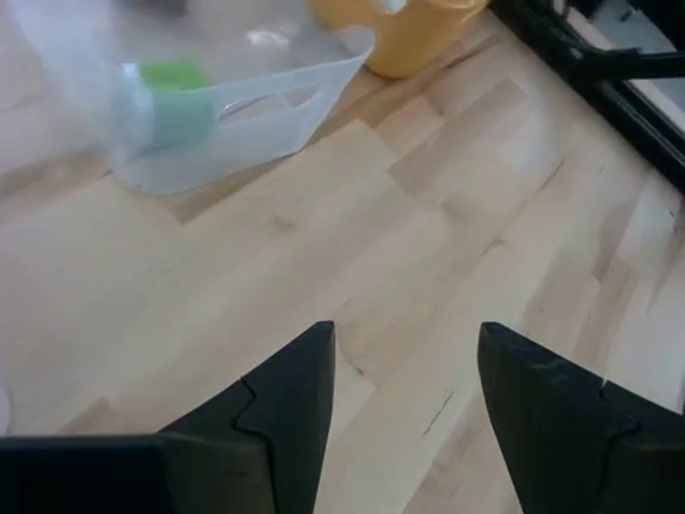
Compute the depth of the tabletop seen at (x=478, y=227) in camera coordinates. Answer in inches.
13.0
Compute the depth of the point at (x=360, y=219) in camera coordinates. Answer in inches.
11.4
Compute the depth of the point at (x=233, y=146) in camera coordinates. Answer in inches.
10.7
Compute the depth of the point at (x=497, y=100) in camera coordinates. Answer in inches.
16.6
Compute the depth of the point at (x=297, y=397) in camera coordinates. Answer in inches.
2.8
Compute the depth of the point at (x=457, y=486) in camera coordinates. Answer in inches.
9.2
